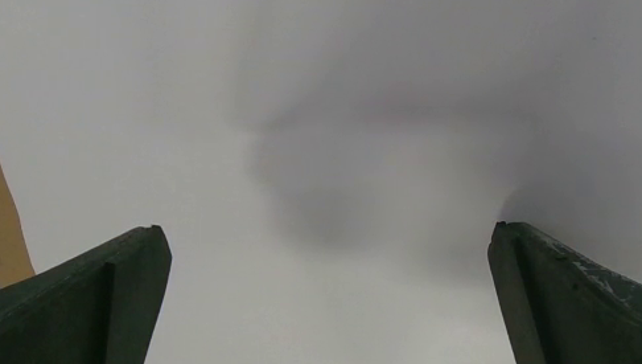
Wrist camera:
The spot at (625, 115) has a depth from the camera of 126 mm.
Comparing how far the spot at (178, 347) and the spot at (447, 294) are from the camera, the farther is the spot at (178, 347).
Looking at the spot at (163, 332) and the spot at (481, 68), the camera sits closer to the spot at (481, 68).
